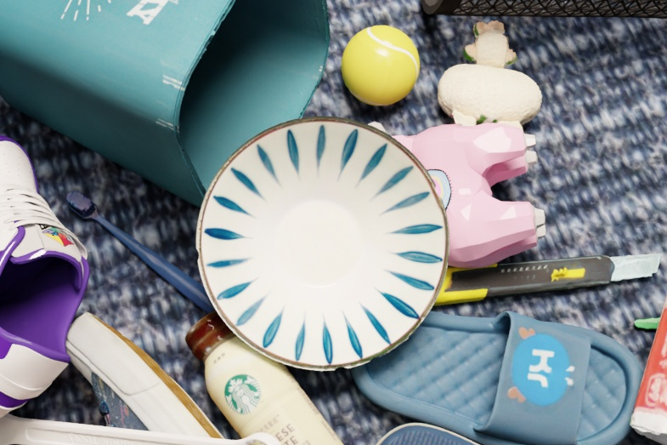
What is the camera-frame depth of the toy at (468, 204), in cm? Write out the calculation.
Edge pixels: (392, 136), (534, 136)
Physical span across the view ≈ 11.0 cm
Apparent span = 534 - 392 = 142 px
Focal length ≈ 780 px
Depth = focal length · physical span / apparent span = 780 · 11.0 / 142 = 60.4 cm
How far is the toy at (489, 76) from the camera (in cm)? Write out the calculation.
Edge pixels: (491, 20), (491, 122)
Physical span across the view ≈ 8.5 cm
Apparent span = 122 - 20 = 102 px
Depth = focal length · physical span / apparent span = 780 · 8.5 / 102 = 65.0 cm
